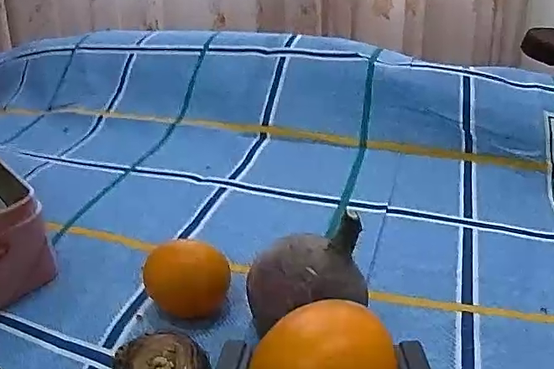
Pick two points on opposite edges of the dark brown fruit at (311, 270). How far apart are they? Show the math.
Real size ≈ 4.4 cm
Edge pixels: (246, 290), (352, 259)
Apparent size = √((352 - 246)² + (290 - 259)²) = 110 px
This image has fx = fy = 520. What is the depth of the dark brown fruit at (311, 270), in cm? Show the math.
Depth = focal length × real size / apparent size = 520 × 4.4 / 110 = 20.8 cm
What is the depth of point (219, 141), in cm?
38.6
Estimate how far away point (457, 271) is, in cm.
25.7
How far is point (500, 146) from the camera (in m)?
0.351
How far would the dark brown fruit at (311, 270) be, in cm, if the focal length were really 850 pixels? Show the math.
Depth = focal length × real size / apparent size = 850 × 4.4 / 110 = 34.0 cm
